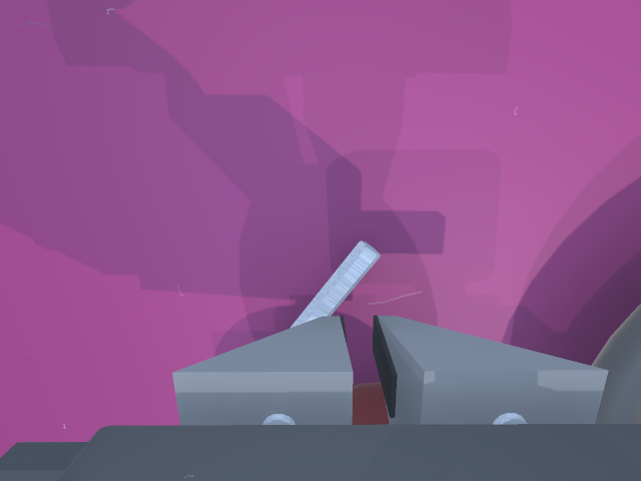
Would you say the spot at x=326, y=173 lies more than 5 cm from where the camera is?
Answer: Yes
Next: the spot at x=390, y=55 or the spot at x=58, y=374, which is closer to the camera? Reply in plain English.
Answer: It's the spot at x=390, y=55.
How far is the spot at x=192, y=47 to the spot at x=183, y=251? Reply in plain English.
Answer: They're about 6.5 cm apart.
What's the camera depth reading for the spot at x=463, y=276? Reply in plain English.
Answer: 11.1 cm or so.
